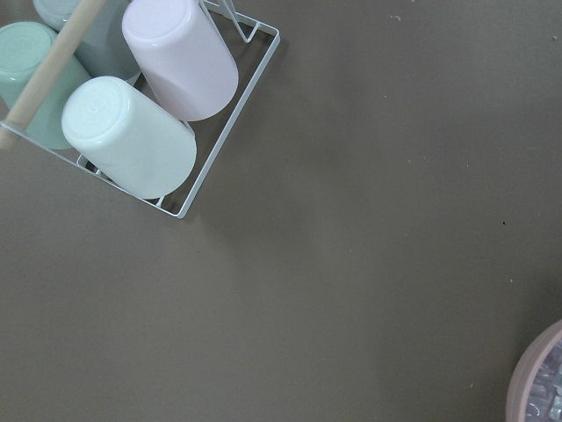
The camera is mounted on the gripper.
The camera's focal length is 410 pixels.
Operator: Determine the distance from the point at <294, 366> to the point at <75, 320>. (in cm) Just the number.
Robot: 22.4
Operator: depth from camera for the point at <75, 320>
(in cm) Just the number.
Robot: 41.0
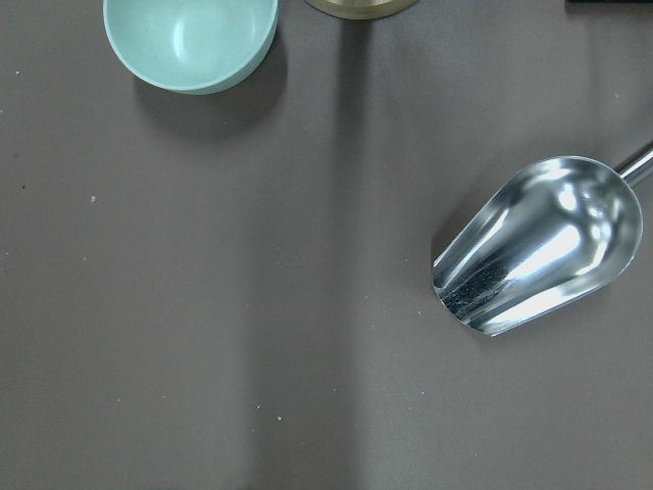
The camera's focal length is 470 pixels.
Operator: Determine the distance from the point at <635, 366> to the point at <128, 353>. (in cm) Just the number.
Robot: 40.4
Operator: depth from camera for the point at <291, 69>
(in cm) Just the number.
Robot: 39.2
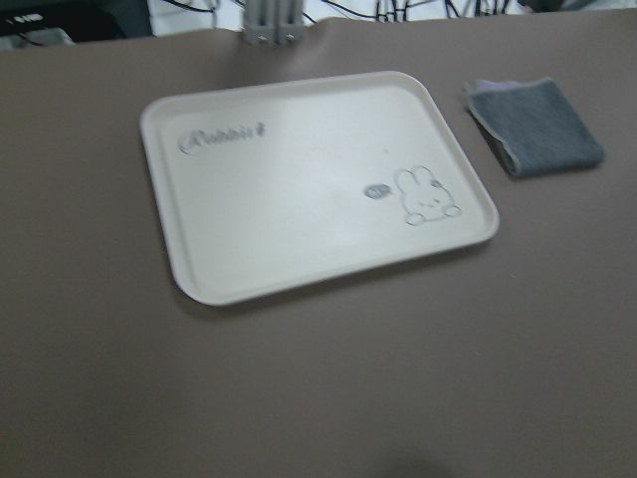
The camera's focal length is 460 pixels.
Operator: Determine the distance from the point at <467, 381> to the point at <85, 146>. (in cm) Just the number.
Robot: 39.6
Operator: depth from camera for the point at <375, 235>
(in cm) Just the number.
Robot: 42.6
